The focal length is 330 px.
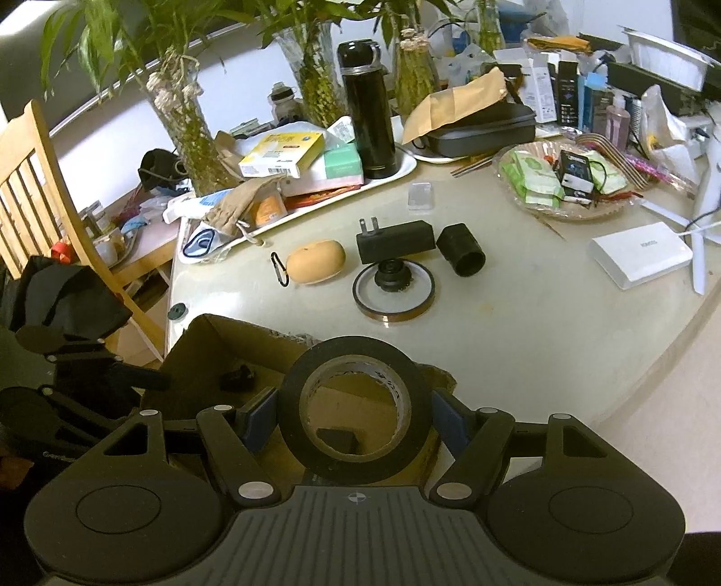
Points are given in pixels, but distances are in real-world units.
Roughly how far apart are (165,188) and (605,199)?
0.955m

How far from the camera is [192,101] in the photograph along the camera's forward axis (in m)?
0.466

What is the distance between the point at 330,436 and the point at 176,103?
392mm

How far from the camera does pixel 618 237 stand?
12.50 inches

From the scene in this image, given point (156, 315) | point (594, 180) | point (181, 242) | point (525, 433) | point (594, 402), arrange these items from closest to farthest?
point (525, 433) < point (594, 402) < point (594, 180) < point (181, 242) < point (156, 315)

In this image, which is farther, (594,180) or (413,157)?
(413,157)

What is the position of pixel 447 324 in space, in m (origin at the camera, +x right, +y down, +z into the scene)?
(0.090, 0.010, 0.328)

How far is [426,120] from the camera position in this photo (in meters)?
0.478

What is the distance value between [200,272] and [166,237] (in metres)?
0.418

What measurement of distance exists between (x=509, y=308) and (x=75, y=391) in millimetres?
398

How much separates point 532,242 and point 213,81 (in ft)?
3.442

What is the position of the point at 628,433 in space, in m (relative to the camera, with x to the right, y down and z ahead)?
(0.236, 0.104, 0.208)

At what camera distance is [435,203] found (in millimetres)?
468

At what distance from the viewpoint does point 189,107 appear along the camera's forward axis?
0.468 metres

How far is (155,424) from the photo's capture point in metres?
0.074

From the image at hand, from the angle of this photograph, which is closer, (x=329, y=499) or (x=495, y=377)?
(x=329, y=499)

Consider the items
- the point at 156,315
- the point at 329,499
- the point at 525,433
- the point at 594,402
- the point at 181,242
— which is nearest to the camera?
the point at 329,499

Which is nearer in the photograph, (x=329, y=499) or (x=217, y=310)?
(x=329, y=499)

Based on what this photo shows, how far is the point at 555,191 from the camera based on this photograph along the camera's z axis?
1.234 ft

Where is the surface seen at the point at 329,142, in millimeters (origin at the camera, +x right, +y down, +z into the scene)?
(-45, -292, 524)

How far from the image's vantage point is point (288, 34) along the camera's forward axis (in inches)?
16.93

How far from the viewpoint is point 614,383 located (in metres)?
0.240

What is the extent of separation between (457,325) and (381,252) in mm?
116
